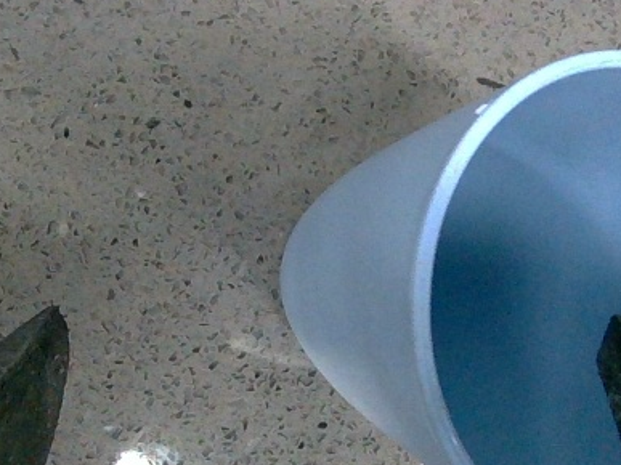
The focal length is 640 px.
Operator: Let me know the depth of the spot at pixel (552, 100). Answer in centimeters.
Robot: 11.1
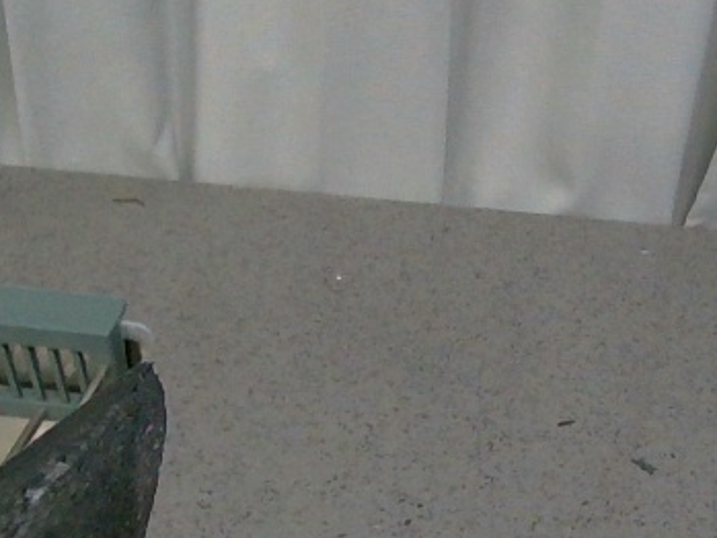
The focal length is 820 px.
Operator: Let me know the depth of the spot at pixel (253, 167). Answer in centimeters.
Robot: 67.7
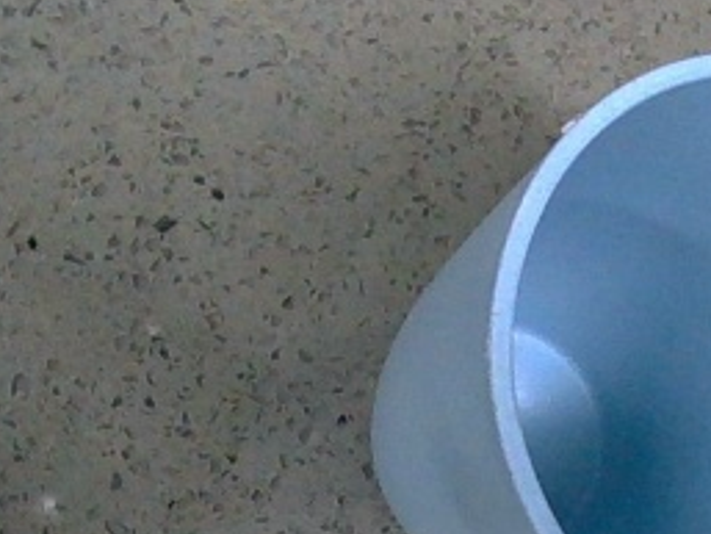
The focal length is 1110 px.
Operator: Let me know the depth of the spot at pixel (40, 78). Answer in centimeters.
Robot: 21.9
